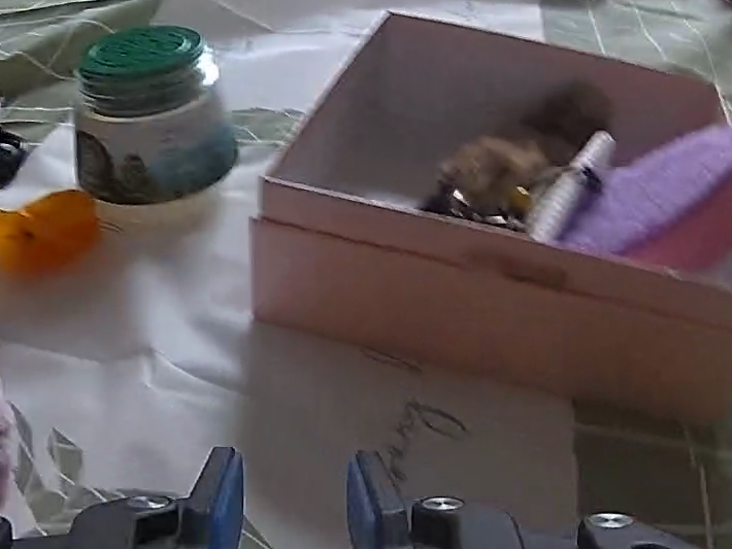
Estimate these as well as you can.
Which half of the picture (left or right) would you mask so that the green-lidded jar stays visible? Right.
Which vertical edge of the frame is not the closest one to the green-lidded jar, right or left? Right.
